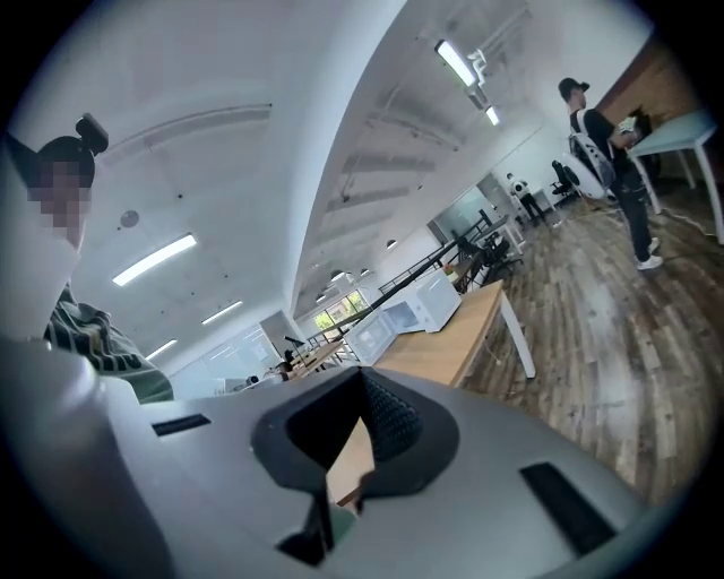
Input: What distance is point (399, 323) from the camera at (metres)? Answer in JSON.
Output: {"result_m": 1.18}
Input: Find the difference in distance from the camera, point (433, 146) versus point (287, 141). Use metres. Answer in JSON.
Output: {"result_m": 2.50}
Input: Which one is farther, camera-wise: point (242, 290) or point (299, 260)? Answer in JSON.
Output: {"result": "point (242, 290)"}
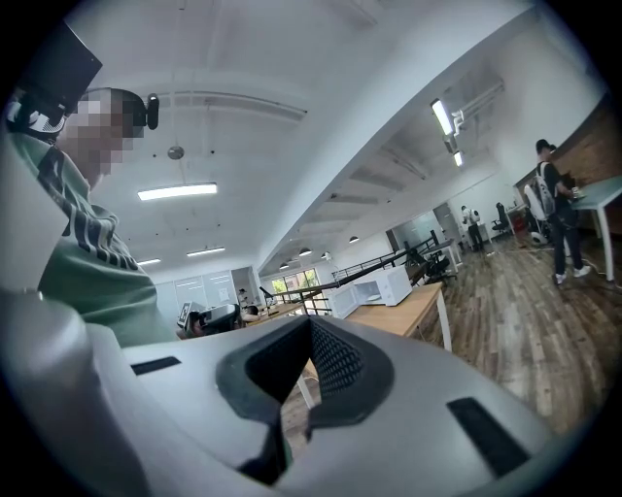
Input: What distance is point (385, 286) from the camera at (metres)? Answer in JSON.
Output: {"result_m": 1.03}
Input: Find the difference in distance from the camera, point (223, 230) versus point (228, 152). Use metres. Answer in JSON.
Output: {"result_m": 2.73}
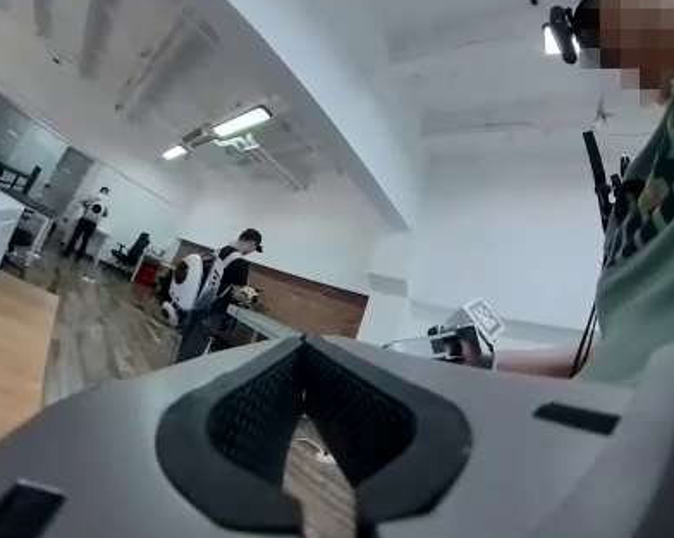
Input: What distance is point (308, 308) from the camera at (metres)? Answer in JSON.
Output: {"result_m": 3.40}
Input: Find the difference in distance from the camera, point (217, 48) versus point (104, 373). Use metres. Answer in JSON.
Output: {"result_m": 0.67}
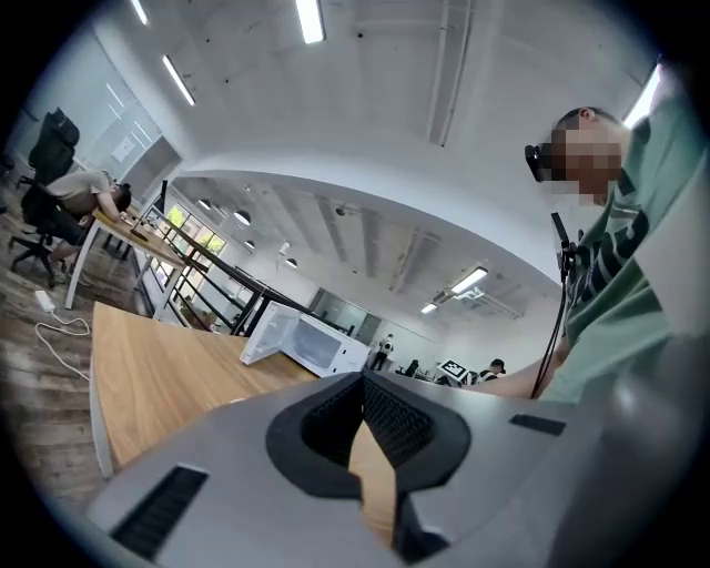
Input: What distance is point (325, 351) from the camera at (metres)? Answer in JSON.
Output: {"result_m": 0.83}
Input: Find the difference in distance from the camera, point (359, 325) versus point (497, 271). Use metres. Answer in JSON.
Output: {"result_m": 3.42}
